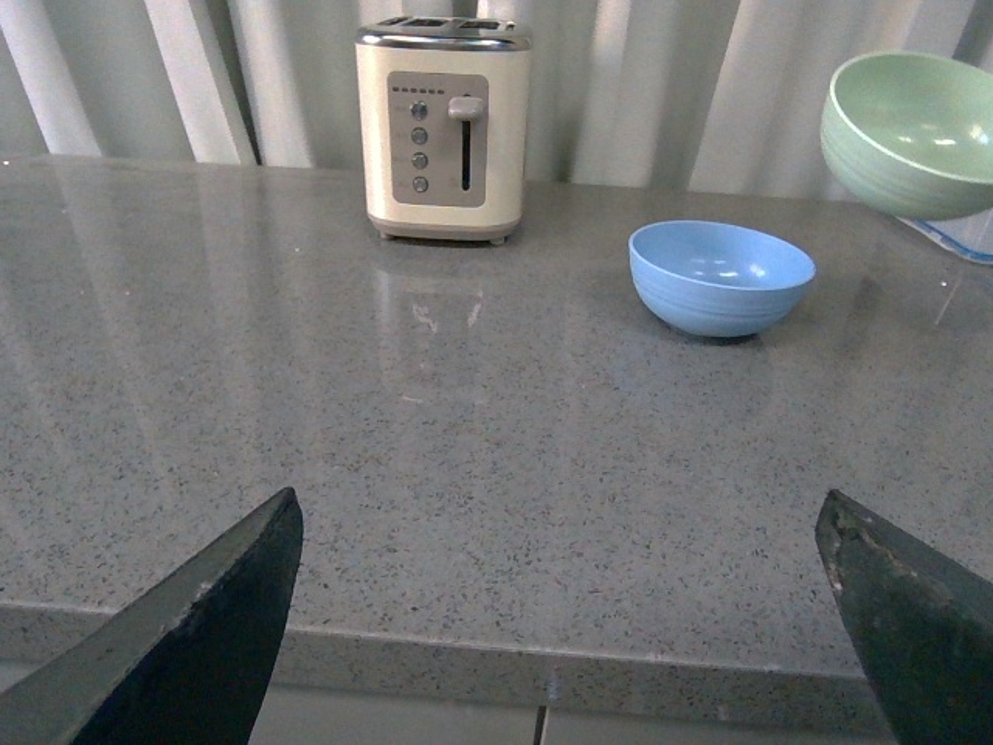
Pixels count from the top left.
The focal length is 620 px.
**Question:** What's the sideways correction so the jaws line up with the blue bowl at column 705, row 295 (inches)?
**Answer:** 5.1 inches to the right

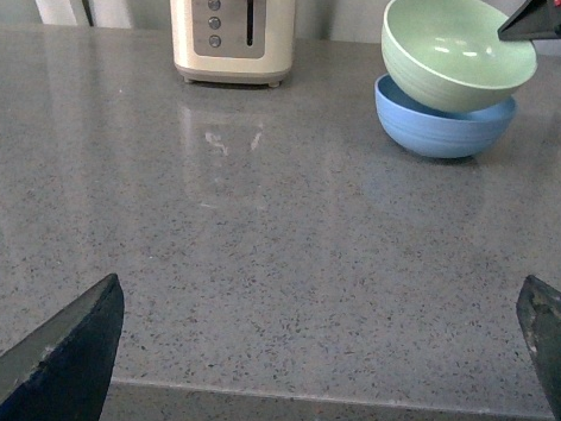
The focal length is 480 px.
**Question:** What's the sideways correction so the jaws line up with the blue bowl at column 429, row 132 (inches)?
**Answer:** 5.1 inches to the right

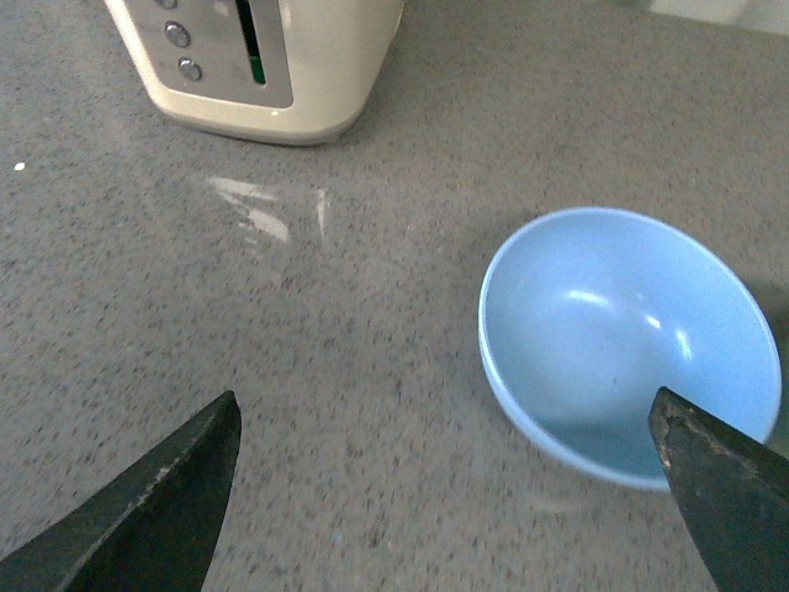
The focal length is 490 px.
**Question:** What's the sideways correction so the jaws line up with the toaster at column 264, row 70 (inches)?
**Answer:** 3.1 inches to the left

